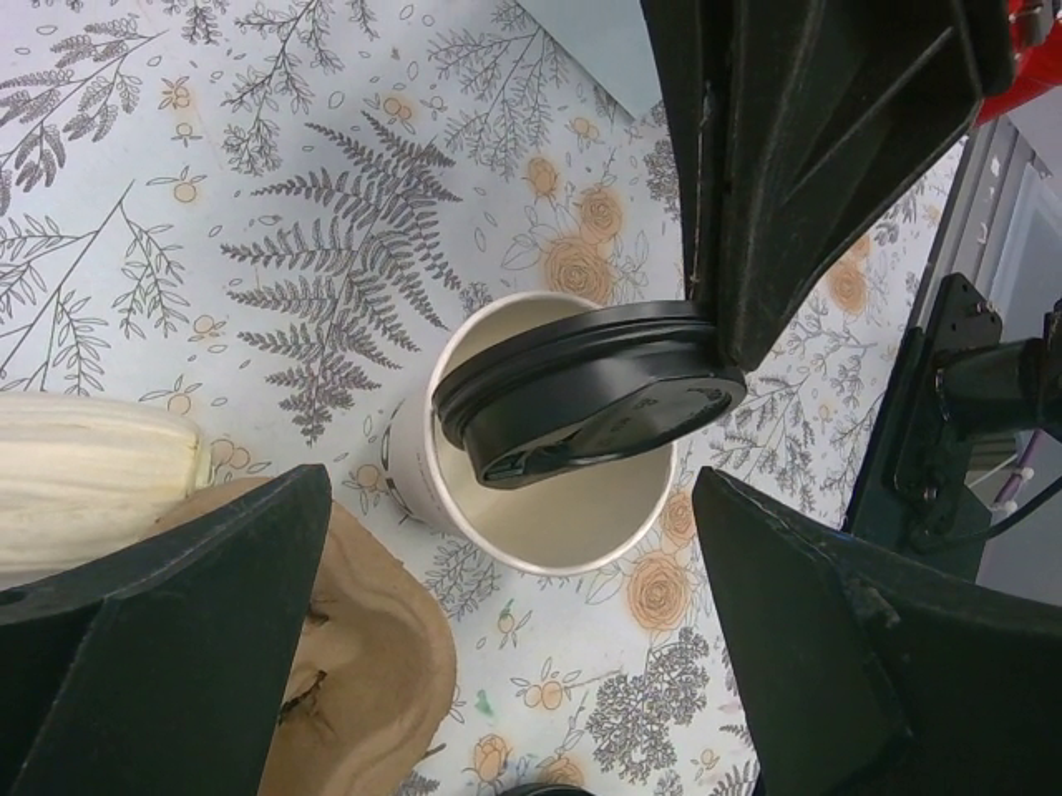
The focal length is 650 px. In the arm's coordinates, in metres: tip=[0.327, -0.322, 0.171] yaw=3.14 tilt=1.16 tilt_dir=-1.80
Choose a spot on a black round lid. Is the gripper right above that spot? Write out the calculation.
Black round lid: at (603, 385)
Where the gripper would land: (484, 488)
Offset right in the image ≈ 0.014 m
Offset up in the image ≈ 0.021 m
Image right, in the arm's axes = (cos(yaw), sin(yaw)) = (cos(3.14), sin(3.14)) = (-1.000, 0.002)
Image up, in the arm's axes = (-sin(yaw), cos(yaw)) = (-0.002, -1.000)
Move = offset right × image right + offset up × image up = 0.014 × (-1.000, 0.002) + 0.021 × (-0.002, -1.000) = (-0.014, -0.021) m
Target = tip + move = (0.327, -0.322) + (-0.014, -0.021) = (0.313, -0.343) m
Distance to move = √((-0.014)² + (-0.021)²) = 0.025 m
Lined up (within 0.02 m)? 0.025 ≥ 0.02, so no
